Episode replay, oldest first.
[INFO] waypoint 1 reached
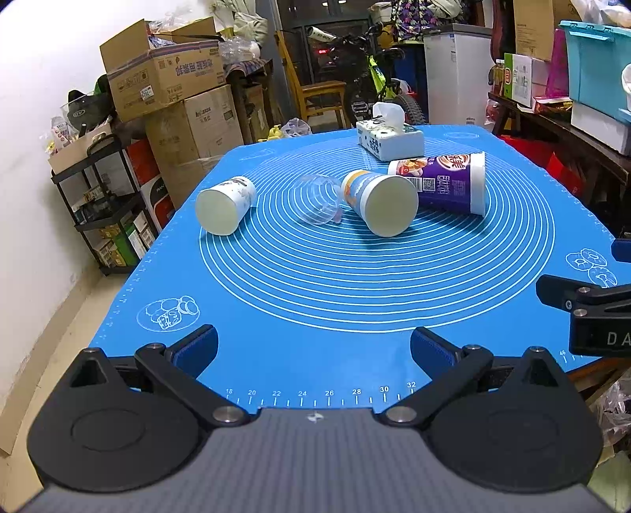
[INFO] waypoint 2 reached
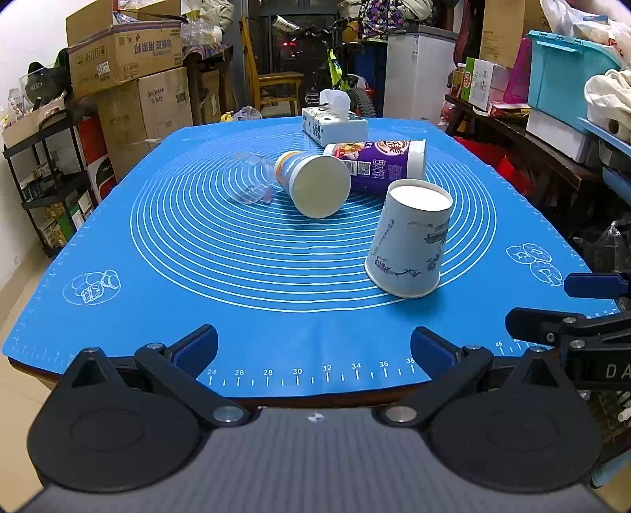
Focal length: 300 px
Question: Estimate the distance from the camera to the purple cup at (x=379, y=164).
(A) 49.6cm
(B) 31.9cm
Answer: (B)

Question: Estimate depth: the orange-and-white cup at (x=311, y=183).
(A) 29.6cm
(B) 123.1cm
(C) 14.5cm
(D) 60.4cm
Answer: (A)

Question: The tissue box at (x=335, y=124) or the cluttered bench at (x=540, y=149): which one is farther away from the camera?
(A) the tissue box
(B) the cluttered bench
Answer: (B)

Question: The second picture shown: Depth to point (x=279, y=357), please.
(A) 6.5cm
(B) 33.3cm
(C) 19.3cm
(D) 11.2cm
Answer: (C)

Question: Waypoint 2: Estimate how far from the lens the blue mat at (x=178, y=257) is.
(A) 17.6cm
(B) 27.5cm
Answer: (B)

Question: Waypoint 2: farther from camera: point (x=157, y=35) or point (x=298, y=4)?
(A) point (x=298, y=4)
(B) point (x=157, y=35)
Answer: (A)

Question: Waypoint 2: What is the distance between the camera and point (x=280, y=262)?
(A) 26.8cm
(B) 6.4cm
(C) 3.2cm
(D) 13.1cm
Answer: (A)

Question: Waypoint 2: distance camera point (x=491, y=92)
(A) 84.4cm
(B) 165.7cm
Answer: (A)

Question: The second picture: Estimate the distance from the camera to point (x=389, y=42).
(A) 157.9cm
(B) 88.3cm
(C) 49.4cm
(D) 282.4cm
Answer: (A)

